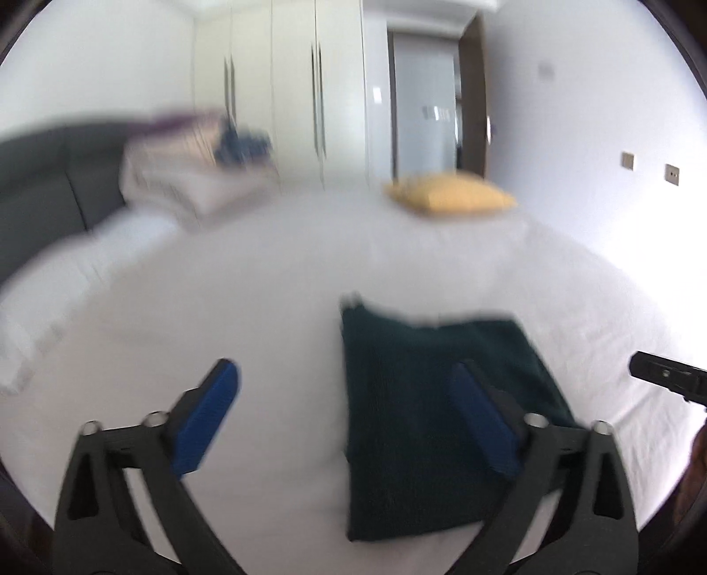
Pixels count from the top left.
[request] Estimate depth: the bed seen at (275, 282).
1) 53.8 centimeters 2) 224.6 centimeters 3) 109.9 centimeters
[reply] 1
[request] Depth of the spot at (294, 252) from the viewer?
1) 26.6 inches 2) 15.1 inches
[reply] 1
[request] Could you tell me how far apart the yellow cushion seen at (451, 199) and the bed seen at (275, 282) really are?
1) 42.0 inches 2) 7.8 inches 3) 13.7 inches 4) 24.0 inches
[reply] 4
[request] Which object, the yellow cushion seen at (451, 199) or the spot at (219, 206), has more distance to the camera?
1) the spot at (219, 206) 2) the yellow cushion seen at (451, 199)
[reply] 1
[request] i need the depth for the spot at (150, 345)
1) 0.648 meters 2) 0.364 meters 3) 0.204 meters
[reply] 2
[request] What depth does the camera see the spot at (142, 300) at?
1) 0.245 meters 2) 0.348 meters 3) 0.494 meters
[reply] 3
